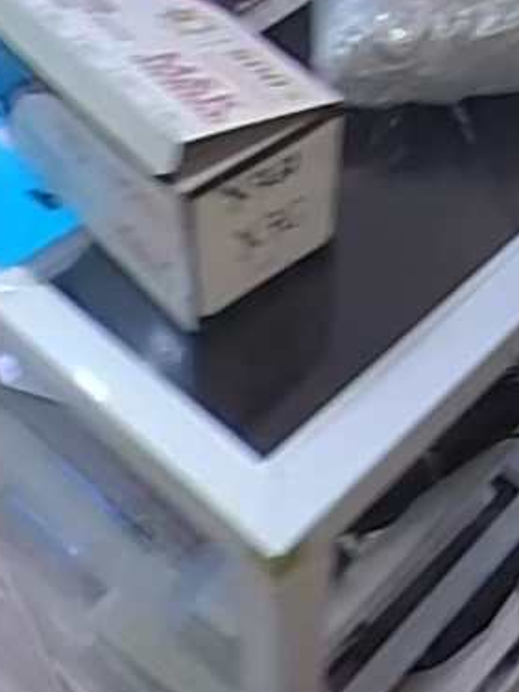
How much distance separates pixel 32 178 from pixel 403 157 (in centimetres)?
21.6

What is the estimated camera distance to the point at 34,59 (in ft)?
1.596

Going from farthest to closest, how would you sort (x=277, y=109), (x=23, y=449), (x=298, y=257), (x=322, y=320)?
(x=23, y=449) > (x=322, y=320) > (x=298, y=257) > (x=277, y=109)

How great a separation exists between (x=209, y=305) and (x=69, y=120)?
10.9cm

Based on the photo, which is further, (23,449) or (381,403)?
(23,449)

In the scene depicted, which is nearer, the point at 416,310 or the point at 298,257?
the point at 298,257

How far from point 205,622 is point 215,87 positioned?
36.1 centimetres

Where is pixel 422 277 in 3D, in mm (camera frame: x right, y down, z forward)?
(107, -45, 689)

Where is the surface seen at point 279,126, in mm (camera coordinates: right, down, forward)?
(9, -96, 454)

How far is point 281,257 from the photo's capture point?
52.1cm

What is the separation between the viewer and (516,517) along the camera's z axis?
1006mm

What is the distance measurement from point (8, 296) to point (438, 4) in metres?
0.277

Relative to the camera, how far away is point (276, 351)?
578 millimetres

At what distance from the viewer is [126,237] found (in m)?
0.516

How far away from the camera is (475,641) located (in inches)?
43.35

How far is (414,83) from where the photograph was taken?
1.896 ft

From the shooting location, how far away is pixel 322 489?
457 mm

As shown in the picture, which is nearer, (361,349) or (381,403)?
(381,403)

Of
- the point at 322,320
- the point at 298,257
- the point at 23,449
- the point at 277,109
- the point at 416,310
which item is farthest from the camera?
the point at 23,449

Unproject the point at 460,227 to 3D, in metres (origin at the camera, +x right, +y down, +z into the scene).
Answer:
(0.130, -0.076, 0.675)

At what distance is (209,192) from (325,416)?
4.48 inches

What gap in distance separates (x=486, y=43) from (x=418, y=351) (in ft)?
0.603

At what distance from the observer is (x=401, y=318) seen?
70.2 centimetres
